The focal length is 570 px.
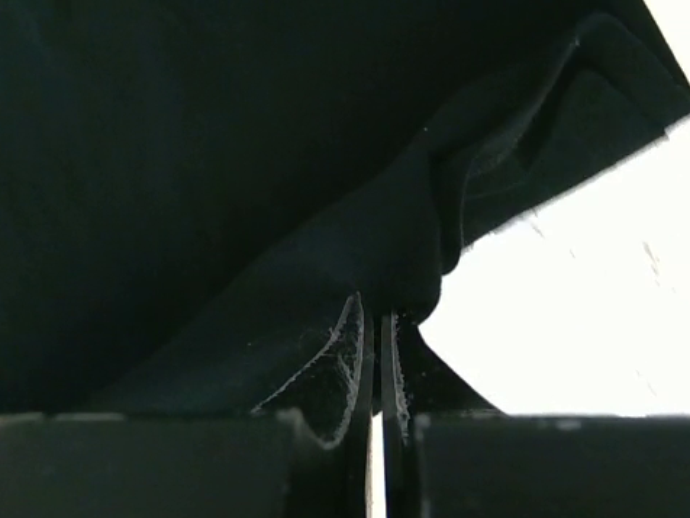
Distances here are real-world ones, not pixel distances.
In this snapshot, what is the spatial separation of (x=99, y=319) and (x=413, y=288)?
221mm

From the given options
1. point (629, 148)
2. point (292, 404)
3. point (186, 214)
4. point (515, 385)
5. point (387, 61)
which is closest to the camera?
point (292, 404)

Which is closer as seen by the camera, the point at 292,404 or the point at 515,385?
the point at 292,404

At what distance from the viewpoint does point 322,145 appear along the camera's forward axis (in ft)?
0.801

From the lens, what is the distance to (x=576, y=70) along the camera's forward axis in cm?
18.9

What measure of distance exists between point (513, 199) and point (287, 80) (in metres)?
0.106

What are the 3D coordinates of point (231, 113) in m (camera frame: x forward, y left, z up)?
(0.254, 0.050, 0.065)

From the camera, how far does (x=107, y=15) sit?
0.256 metres

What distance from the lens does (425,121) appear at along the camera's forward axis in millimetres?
221

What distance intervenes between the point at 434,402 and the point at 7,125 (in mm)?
312

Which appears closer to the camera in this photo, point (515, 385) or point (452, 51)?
point (452, 51)

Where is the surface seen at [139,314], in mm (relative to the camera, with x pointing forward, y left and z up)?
(334, 116, -31)

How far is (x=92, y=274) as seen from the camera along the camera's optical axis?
33.6 cm

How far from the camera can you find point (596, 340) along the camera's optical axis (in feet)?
0.785

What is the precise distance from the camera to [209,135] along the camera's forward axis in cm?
26.3

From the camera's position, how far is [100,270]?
33.2 cm

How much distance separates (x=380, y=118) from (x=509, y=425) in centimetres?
20.6

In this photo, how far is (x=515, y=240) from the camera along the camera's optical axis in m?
0.231

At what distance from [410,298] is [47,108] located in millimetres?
215

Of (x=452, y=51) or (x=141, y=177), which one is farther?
(x=141, y=177)

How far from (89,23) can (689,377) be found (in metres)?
0.309

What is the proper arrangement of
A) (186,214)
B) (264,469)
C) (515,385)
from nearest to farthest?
(264,469) < (515,385) < (186,214)

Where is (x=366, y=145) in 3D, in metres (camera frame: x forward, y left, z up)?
(0.236, -0.009, 0.047)
